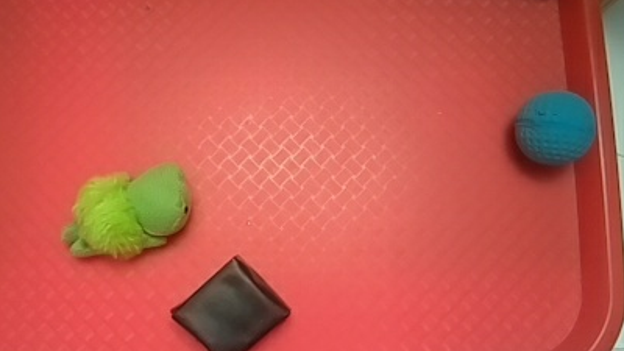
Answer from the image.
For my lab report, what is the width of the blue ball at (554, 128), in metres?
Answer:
0.041 metres
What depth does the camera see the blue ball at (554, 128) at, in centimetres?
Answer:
26.1 centimetres
